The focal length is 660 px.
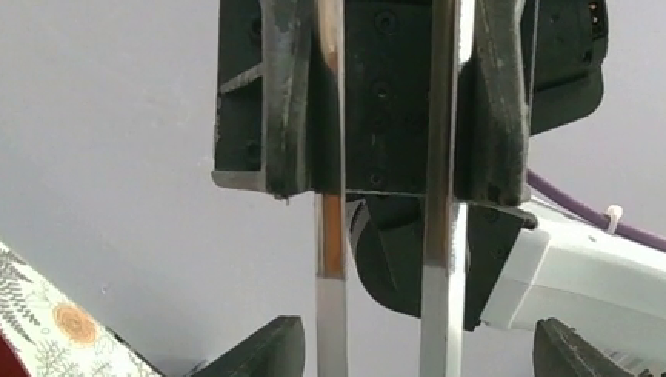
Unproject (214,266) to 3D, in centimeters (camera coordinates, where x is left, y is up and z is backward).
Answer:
(11.1, -7.6, -65.0)

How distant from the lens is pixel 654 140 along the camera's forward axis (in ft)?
2.082

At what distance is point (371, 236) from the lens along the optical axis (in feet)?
0.884

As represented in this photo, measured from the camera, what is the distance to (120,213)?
0.632 m

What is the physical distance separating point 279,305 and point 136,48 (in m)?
0.266

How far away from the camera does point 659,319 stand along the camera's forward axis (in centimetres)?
30.3

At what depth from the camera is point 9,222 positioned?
62.5cm

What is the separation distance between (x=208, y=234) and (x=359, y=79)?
53.0cm

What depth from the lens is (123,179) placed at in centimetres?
62.5

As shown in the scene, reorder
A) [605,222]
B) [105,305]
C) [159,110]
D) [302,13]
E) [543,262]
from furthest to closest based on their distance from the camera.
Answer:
[105,305] → [159,110] → [605,222] → [543,262] → [302,13]

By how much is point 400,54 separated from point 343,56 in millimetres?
15

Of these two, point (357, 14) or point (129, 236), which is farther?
point (129, 236)

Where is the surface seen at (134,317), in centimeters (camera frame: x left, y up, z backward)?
(18.8, -12.5, -65.8)

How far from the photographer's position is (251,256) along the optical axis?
2.129 feet

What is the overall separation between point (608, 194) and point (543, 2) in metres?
0.447

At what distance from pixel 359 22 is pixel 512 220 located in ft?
0.560

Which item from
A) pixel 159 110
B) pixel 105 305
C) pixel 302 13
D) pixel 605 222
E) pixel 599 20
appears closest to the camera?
pixel 302 13

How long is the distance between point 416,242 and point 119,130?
16.65 inches

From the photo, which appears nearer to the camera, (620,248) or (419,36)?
(419,36)

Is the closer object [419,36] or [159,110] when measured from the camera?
[419,36]

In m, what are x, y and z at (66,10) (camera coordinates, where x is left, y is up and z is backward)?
(0.214, 0.144, -0.590)

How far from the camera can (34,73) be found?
1.970 feet

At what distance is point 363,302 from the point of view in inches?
26.15
